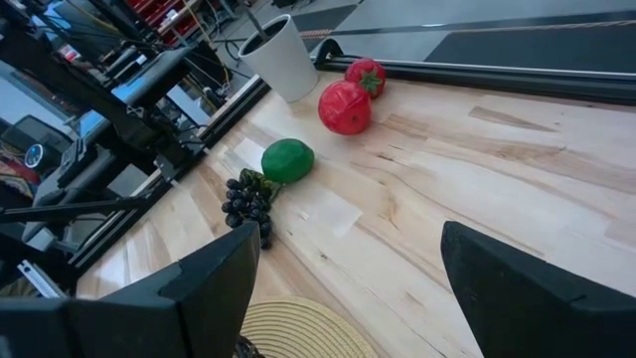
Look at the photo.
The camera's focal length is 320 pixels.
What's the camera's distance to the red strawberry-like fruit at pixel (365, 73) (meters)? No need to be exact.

0.51 meters

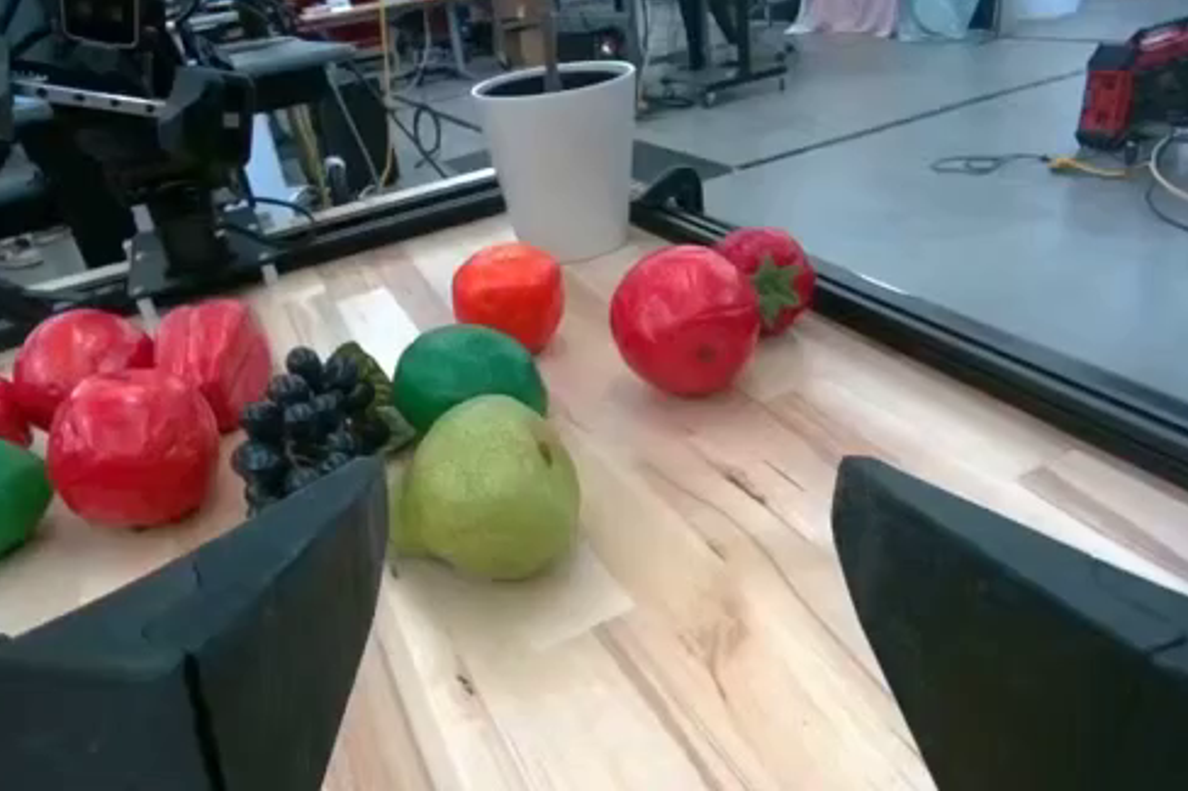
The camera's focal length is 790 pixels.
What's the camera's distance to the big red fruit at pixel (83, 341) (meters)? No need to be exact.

0.48 meters

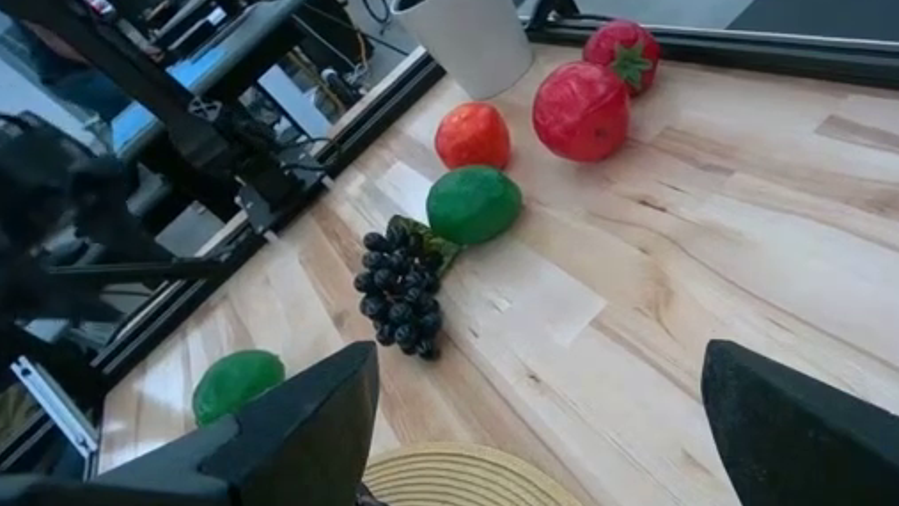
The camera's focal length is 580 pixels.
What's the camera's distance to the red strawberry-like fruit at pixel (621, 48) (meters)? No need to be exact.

0.49 meters

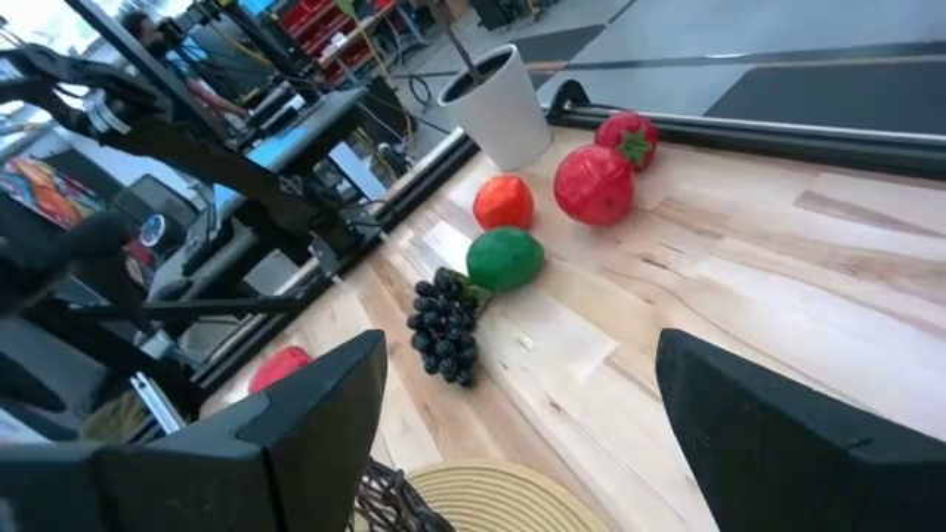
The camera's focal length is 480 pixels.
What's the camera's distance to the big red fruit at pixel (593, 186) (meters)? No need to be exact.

0.47 meters

